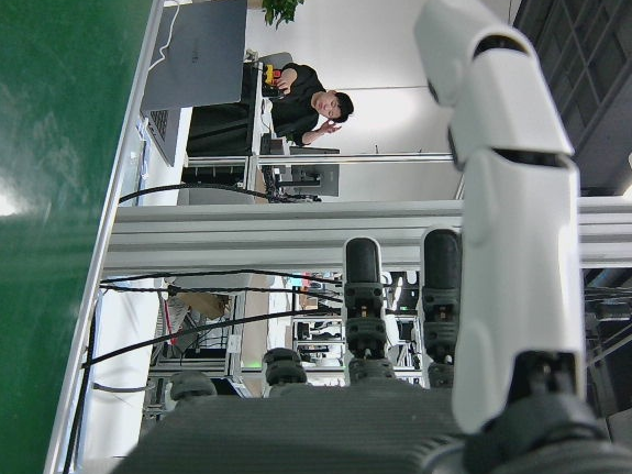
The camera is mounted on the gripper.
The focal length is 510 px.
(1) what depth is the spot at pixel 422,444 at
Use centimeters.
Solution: 8.2 cm
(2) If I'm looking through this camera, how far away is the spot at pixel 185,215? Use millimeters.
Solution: 476 mm
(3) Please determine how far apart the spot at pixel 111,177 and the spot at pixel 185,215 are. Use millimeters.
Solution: 152 mm
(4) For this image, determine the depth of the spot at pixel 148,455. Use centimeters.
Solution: 8.0 cm
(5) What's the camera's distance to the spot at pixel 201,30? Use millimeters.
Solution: 1198 mm
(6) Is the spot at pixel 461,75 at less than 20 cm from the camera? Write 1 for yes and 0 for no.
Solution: 1
